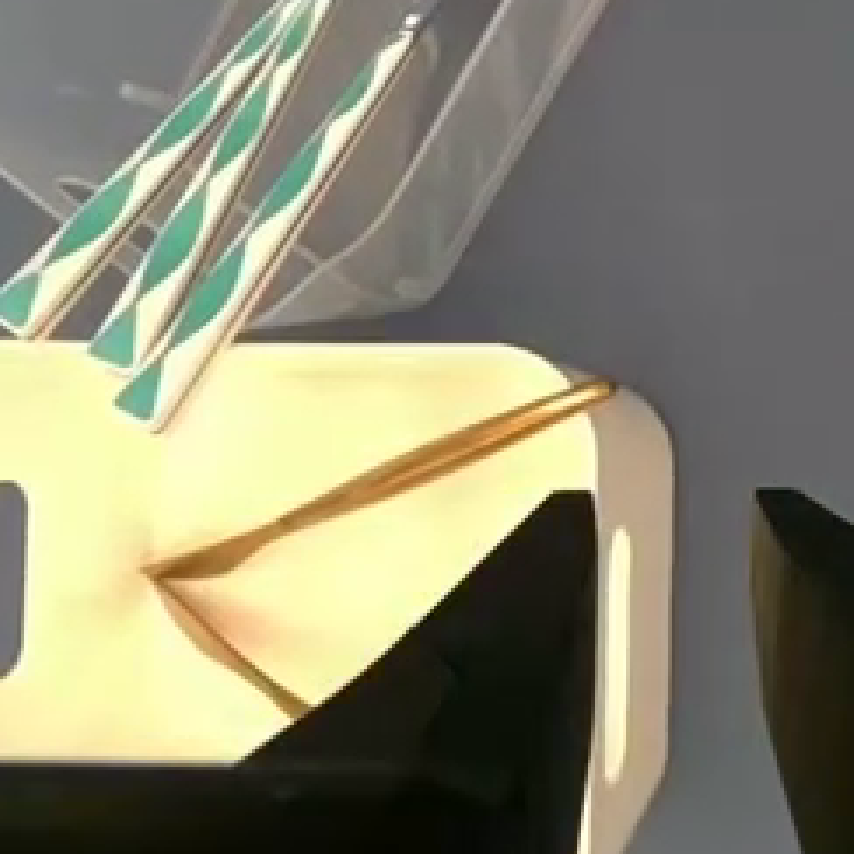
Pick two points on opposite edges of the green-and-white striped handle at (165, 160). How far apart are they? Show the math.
Real size ≈ 9.6 cm
Edge pixels: (7, 327), (271, 51)
Size in the image = √((271 − 7)² + (327 − 51)²) = 382 px
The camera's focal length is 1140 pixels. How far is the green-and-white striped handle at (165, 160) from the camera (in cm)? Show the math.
Distance = focal length × real size / size in the image = 1140 × 9.6 / 382 = 28.6 cm
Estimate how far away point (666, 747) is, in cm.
30.8
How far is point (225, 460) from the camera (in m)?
0.362
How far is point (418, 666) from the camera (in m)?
0.070
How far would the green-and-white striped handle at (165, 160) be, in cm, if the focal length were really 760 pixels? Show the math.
Distance = focal length × real size / size in the image = 760 × 9.6 / 382 = 19.1 cm
